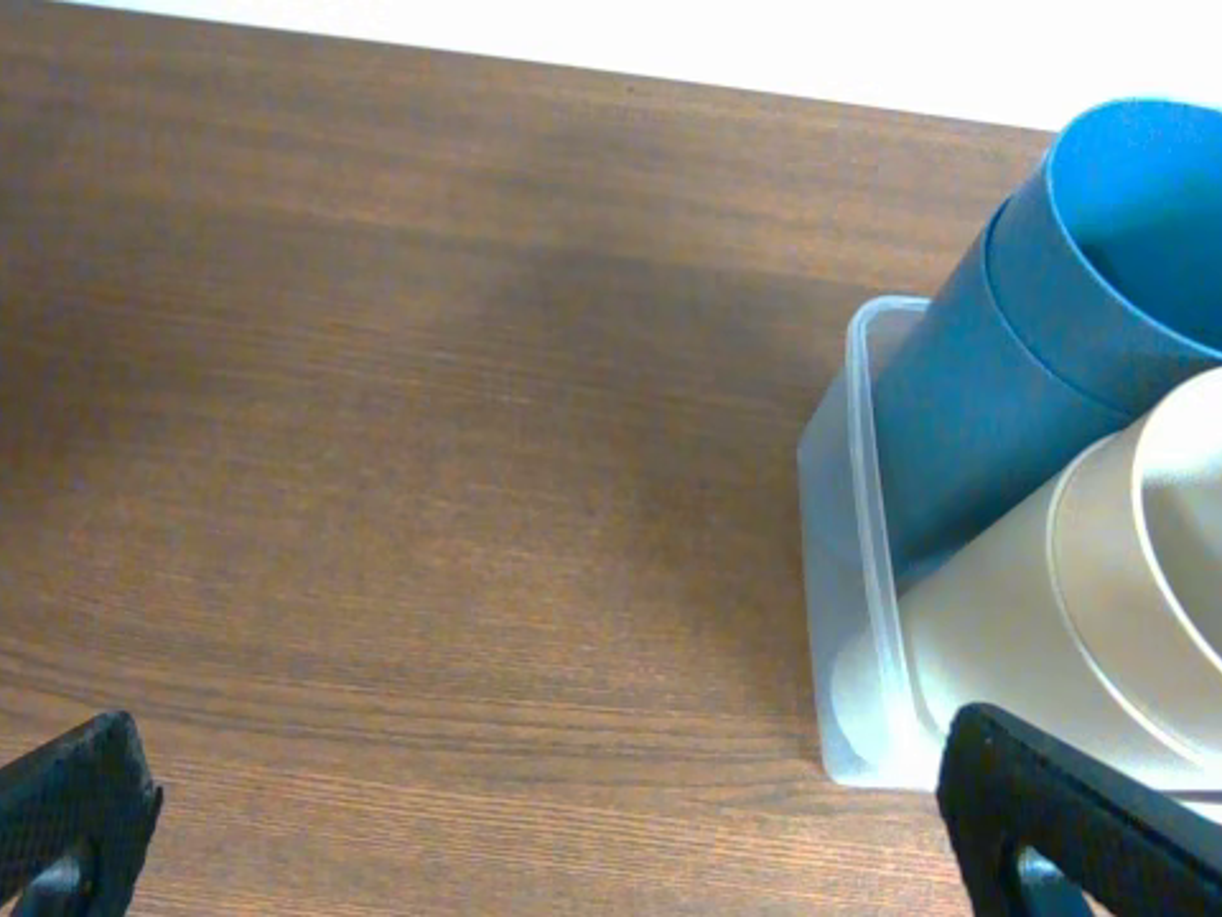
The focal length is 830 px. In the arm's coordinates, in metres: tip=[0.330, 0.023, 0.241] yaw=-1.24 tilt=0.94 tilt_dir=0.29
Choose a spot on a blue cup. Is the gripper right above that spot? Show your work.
Blue cup: pixel (1177, 250)
Where the gripper would land: (507, 850)
Gap right in the image ≈ 0.207 m
Gap up in the image ≈ 0.170 m
Image right, in the arm's axes = (cos(yaw), sin(yaw)) = (cos(-1.24), sin(-1.24)) = (0.325, -0.946)
Image up, in the arm's axes = (-sin(yaw), cos(yaw)) = (0.946, 0.325)
Move = gap right * image right + gap up * image up = 0.207 * (0.325, -0.946) + 0.170 * (0.946, 0.325) = (0.228, -0.141) m
Goal = tip + move = (0.330, 0.023) + (0.228, -0.141) = (0.558, -0.118) m
Distance to move = sqrt(0.228^2 + (-0.141)^2) = 0.268 m
Lined up (within 0.02 m)? 0.268 >= 0.02, so no
